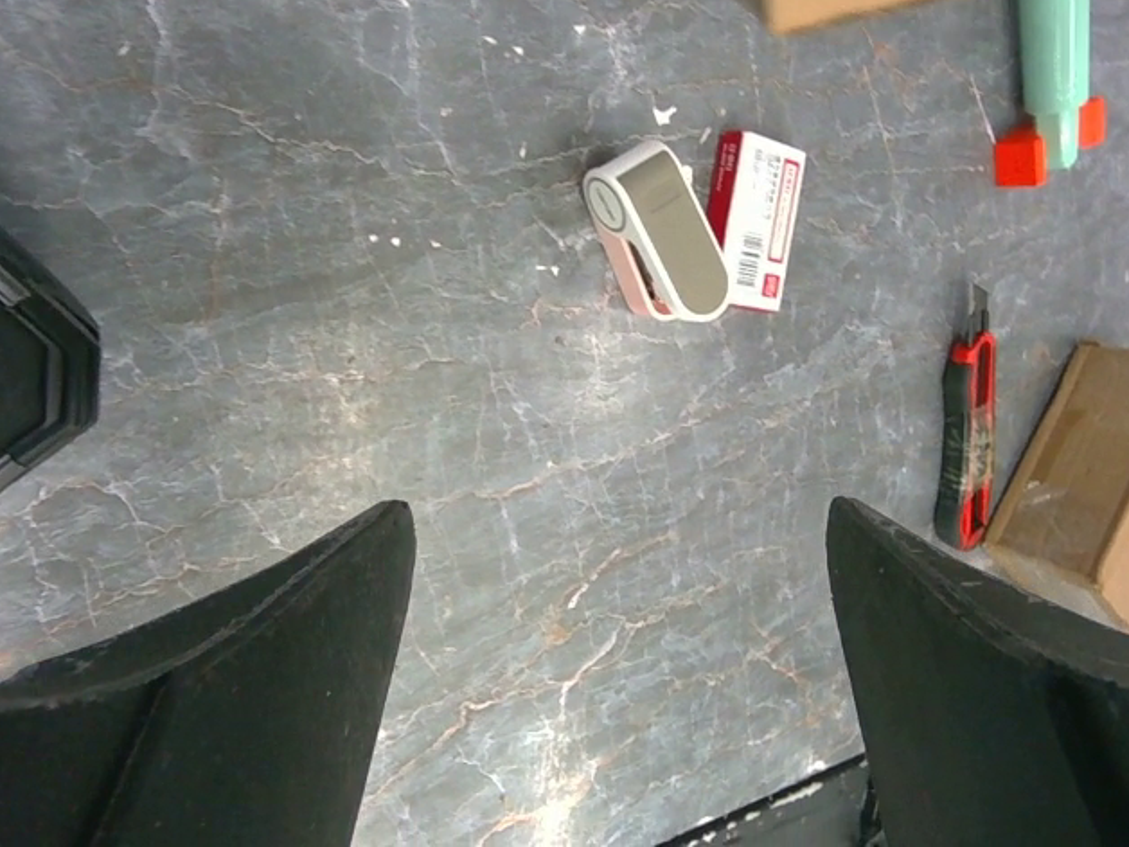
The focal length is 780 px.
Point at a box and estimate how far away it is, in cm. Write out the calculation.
Location: (759, 168)
Edges: (736, 304), (764, 138)
Size in pixels = √((764 − 736)² + (304 − 138)²) = 168 px
Real size ≈ 6.8 cm
Depth = focal length × real size ÷ size in pixels = 780 × 6.8 ÷ 168 = 31.6 cm
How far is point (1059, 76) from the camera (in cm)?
41.0
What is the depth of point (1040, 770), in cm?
7.2
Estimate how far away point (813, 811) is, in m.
0.484
